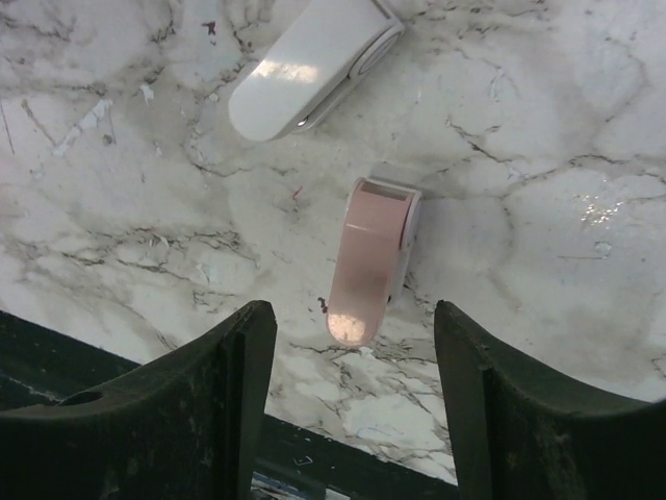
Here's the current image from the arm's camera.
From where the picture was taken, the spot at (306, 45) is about 15.0 cm away.
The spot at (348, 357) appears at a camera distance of 24.4 cm.
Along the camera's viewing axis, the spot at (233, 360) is 10.5 cm out.
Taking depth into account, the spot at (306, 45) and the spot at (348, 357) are 15.8 cm apart.
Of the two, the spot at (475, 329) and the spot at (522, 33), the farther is the spot at (522, 33).
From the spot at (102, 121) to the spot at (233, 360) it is 18.2 cm.
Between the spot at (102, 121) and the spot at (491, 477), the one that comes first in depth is the spot at (491, 477).
